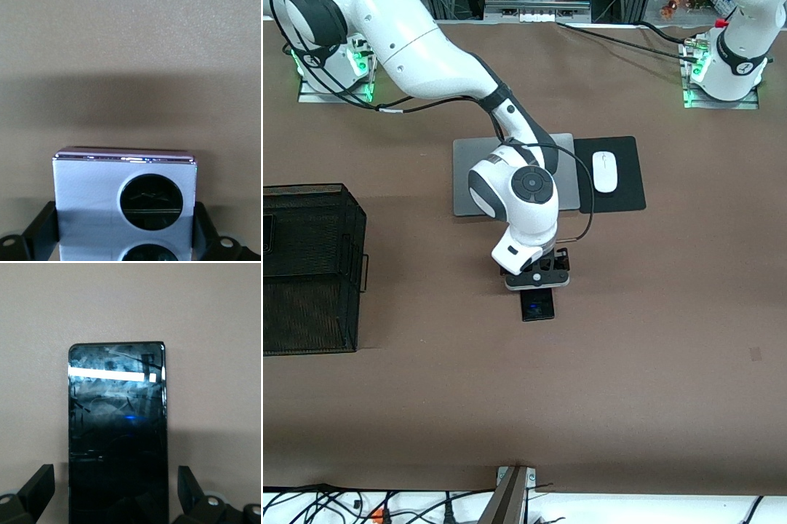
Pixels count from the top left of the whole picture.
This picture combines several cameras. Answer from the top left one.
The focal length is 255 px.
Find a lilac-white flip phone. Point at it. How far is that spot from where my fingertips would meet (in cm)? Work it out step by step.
Where the fingertips would meet: at (125, 210), depth ≈ 16.4 cm
Lilac-white flip phone: at (126, 208), depth ≈ 13.0 cm
Ahead = object depth − fingertip depth = 13.0 − 16.4 = -3.4 cm
Right of the fingertips ≈ 0.2 cm
Down from the fingertips ≈ -1.5 cm
Total distance = √(ahead² + right² + down²) = √((-3.4)² + 0.2² + (-1.5)²) = 3.7 cm
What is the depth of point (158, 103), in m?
0.135
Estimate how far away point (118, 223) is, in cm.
13.3
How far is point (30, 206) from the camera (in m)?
0.155
